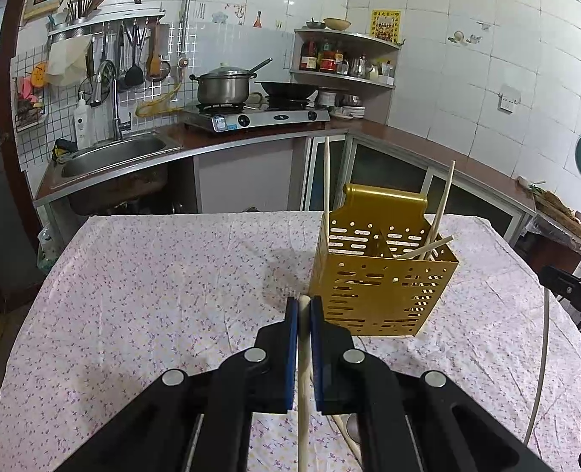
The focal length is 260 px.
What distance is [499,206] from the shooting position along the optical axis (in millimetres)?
898

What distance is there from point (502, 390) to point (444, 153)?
1.384 metres

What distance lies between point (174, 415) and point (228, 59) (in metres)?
1.664

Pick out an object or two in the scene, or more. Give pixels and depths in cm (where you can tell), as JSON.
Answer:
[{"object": "table", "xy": [133, 292], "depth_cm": 32.6}, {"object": "caddy", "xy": [381, 284], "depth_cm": 26.1}, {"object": "cream chopstick", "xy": [302, 416]}, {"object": "steel sink", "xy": [111, 156], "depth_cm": 82.7}, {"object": "lidded steel pot", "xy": [222, 84], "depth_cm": 98.3}]

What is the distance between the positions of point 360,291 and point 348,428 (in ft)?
0.484

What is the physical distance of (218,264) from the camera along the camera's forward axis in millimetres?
393

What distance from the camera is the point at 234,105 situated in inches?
43.10

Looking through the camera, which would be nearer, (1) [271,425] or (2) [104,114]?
(1) [271,425]

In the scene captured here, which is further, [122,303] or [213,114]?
[213,114]

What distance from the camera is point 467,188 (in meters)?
1.000

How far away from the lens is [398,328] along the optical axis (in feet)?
0.998

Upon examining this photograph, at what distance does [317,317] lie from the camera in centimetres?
9.8

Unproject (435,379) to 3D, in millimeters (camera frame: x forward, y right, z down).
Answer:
(58, 41, 41)

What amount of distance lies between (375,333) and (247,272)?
200 millimetres

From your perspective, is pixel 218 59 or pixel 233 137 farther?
pixel 218 59

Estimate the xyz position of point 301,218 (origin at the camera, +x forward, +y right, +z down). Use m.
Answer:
(0.527, 0.022, -0.035)

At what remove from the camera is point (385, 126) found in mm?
1693

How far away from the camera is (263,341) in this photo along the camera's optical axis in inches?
3.39
